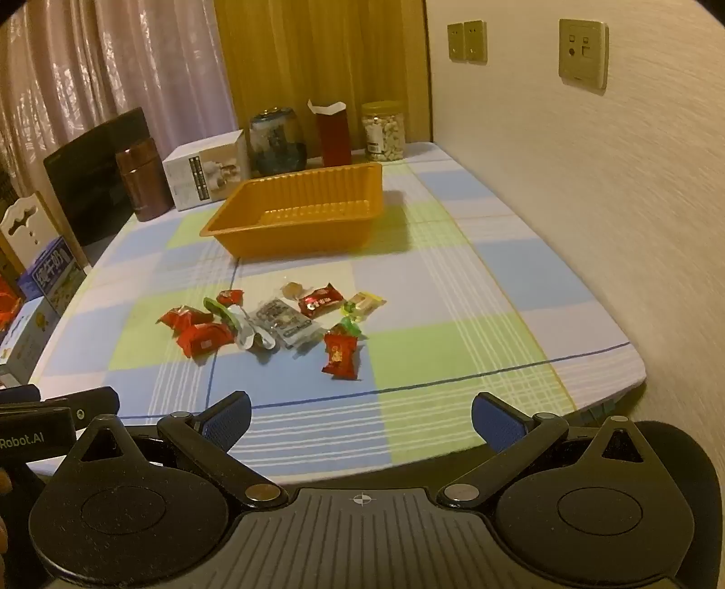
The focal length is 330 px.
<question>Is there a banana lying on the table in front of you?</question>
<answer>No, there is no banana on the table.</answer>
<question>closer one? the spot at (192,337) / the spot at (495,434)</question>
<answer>spot at (495,434)</answer>
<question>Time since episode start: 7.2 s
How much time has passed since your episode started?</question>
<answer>7.2 s</answer>
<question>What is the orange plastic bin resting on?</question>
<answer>The table with the checked cover</answer>
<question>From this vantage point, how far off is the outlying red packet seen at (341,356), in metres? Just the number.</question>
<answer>0.329</answer>
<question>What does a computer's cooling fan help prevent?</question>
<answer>It helps prevent the computer's components from overheating.</answer>
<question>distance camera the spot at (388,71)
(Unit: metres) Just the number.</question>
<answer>0.709</answer>
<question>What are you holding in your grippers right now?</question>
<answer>Nothing, they are empty</answer>
